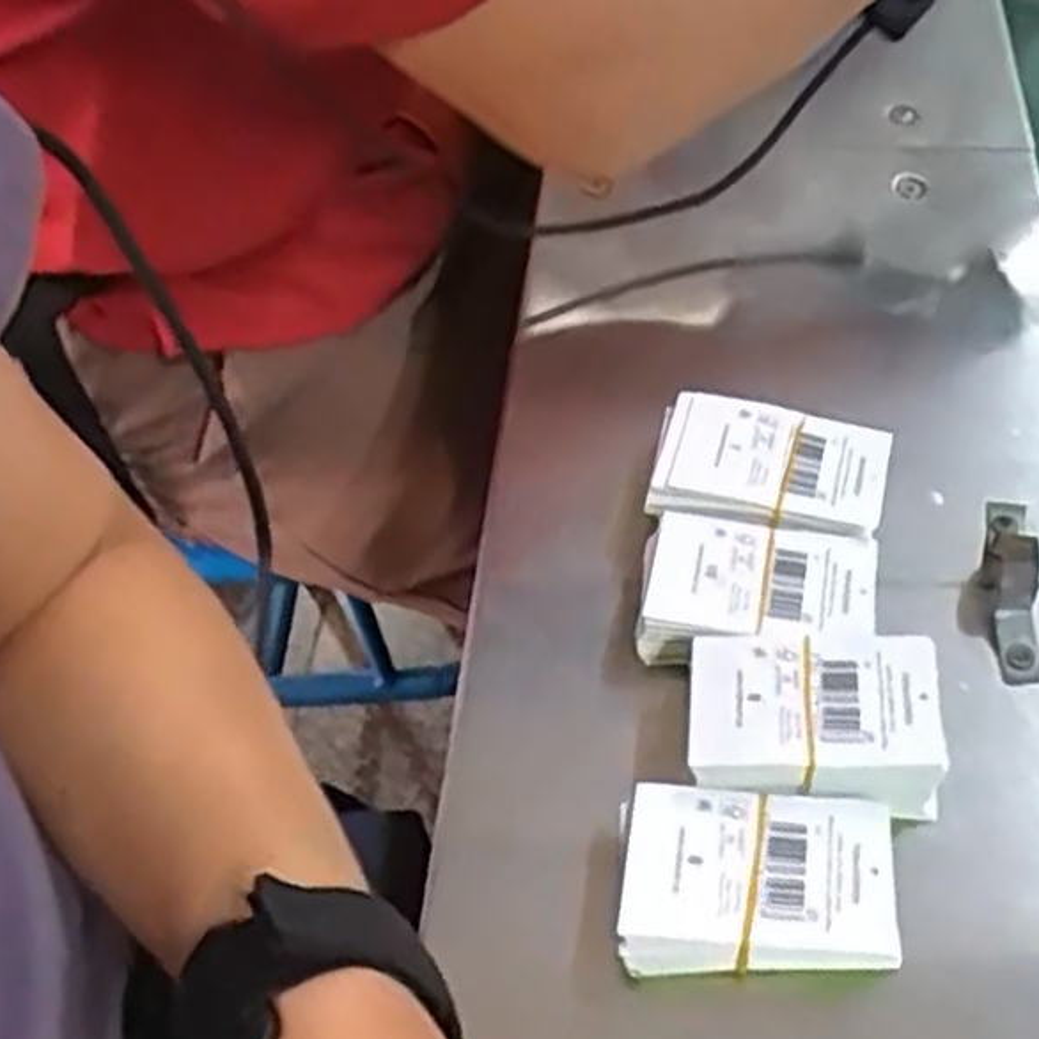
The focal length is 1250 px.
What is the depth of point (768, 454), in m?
0.460
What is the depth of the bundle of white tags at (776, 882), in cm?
37.9
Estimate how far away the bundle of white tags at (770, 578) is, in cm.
44.2
